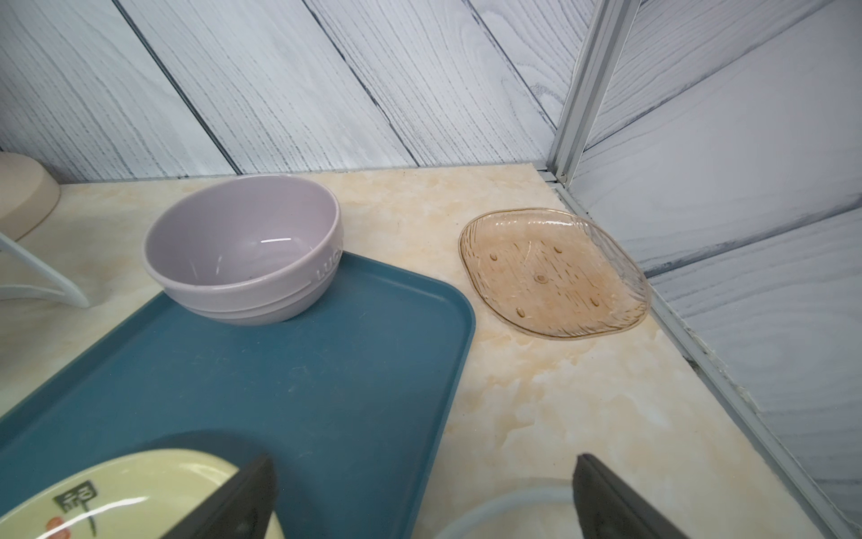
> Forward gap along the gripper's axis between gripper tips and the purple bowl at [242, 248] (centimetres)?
~16.9 centimetres
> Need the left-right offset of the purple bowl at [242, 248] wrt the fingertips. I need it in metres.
Left by 0.153 metres
